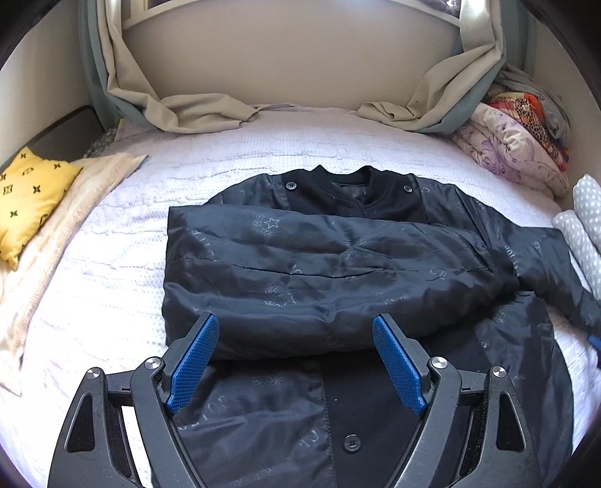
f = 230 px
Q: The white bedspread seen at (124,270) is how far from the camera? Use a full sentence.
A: The white bedspread seen at (124,270) sits 26.8 cm from the camera.
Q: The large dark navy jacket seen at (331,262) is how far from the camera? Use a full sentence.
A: The large dark navy jacket seen at (331,262) sits 21.8 cm from the camera.
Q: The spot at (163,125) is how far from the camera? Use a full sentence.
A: The spot at (163,125) sits 52.7 cm from the camera.
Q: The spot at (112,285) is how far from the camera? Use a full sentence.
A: The spot at (112,285) sits 24.9 cm from the camera.
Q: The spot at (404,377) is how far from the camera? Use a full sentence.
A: The spot at (404,377) sits 7.3 cm from the camera.
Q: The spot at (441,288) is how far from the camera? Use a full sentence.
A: The spot at (441,288) sits 18.3 cm from the camera.
